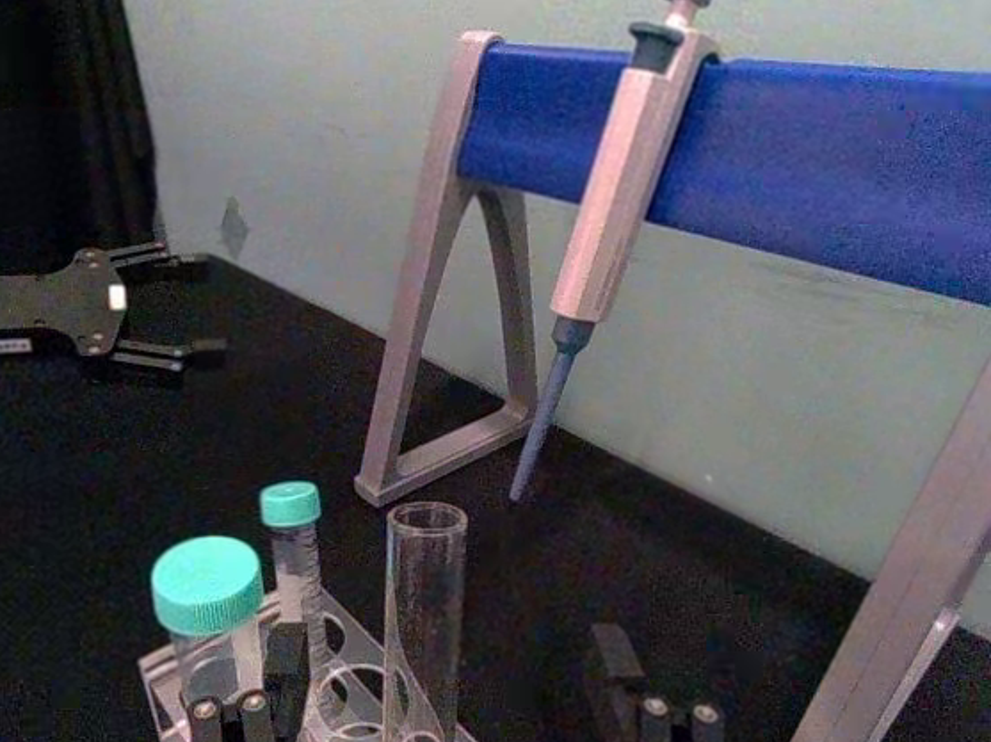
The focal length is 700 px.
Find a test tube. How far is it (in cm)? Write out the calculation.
Location: (424, 531)
Endpoints: (384, 645), (458, 648)
Size in pixels = √((458 - 384)² + (648 - 645)²) = 74 px
Actual size ≈ 1.7 cm
Depth = focal length × actual size / size in pixels = 700 × 1.7 / 74 = 16.1 cm
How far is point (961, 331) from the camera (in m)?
0.338
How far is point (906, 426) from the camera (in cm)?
36.9
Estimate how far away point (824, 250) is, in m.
0.255
